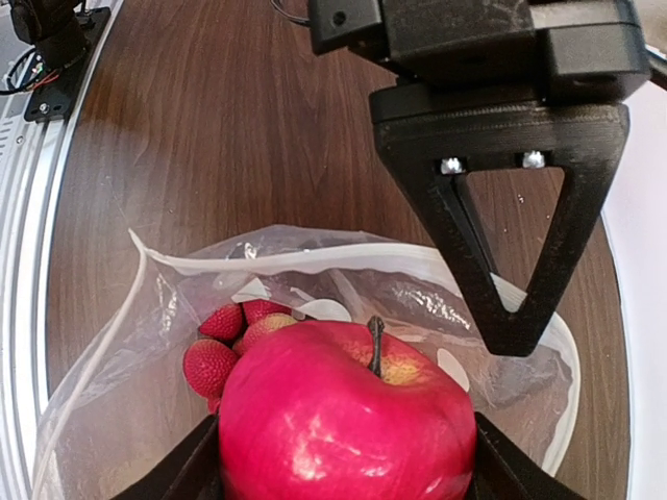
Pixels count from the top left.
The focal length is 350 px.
- What's farther from the viewpoint: the red apple at x=344, y=417 or the spot at pixel x=60, y=156?
= spot at pixel x=60, y=156
- Give the depth of the spot at pixel x=228, y=456 relative to the camera. (Unit: centimetres)
= 7.0
- The spot at pixel x=572, y=105: less than 3cm from camera? Write 1 for yes and 0 for no.
= 0
- Between the spot at pixel x=380, y=375 and the spot at pixel x=638, y=232, how much farther out is the latter, in centimetres?
= 29.7
- Can you measure the red apple at x=344, y=417 to the spot at pixel x=60, y=156, in centimetres?
= 39.9
